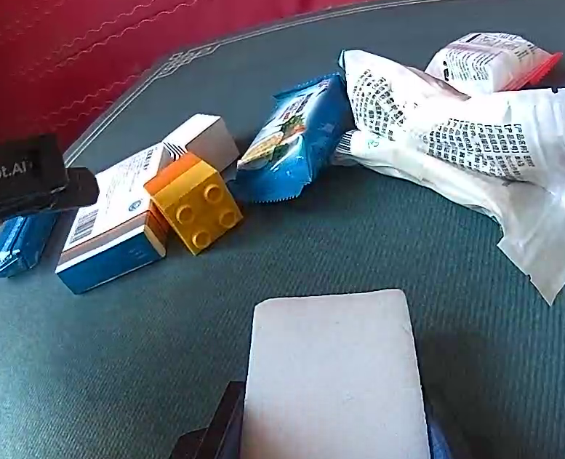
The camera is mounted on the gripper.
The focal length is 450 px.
Point to a white block, then give the depth in cm.
column 335, row 398, 10.4cm
What's the depth of the spot at column 555, row 69 in this frame, in cm?
23.5cm
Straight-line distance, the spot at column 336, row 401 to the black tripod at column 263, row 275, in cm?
I can't see the black tripod here.
